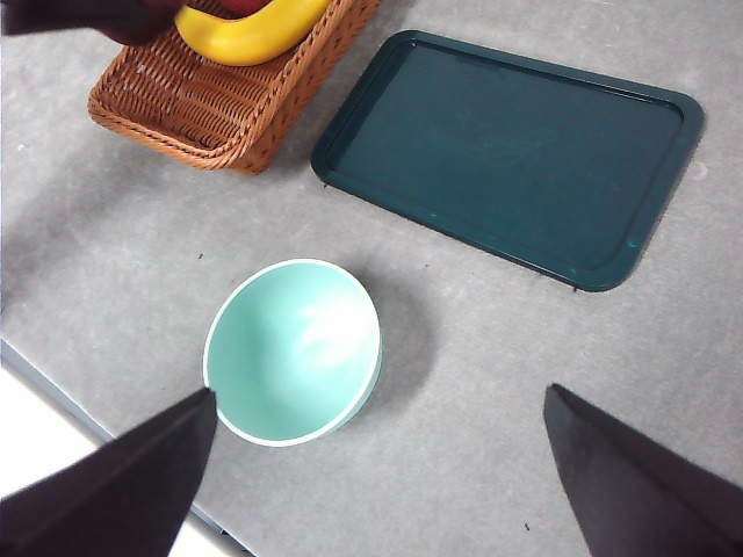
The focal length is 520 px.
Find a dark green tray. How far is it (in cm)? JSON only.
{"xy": [511, 156], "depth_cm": 39.7}
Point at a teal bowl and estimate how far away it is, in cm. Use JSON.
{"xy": [291, 349], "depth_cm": 39.0}
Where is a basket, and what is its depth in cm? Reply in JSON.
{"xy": [219, 99], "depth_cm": 50.3}
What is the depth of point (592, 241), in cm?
35.3
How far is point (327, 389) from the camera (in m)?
0.370
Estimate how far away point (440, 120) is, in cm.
42.8
